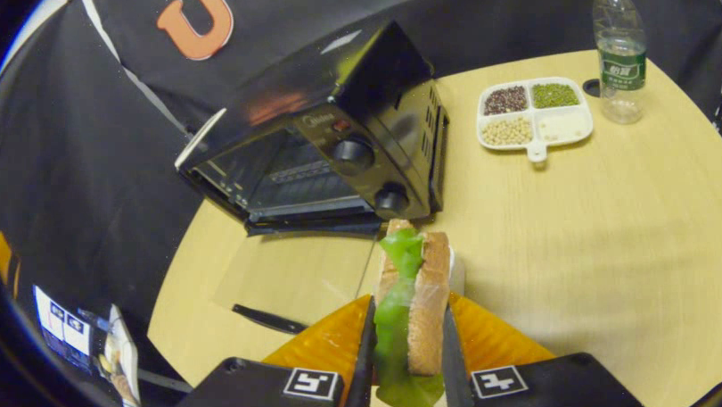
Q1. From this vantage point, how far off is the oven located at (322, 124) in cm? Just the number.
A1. 22.8

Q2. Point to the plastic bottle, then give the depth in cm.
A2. (619, 57), 17.2 cm

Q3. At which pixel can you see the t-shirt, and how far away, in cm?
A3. Can't see any t-shirt.

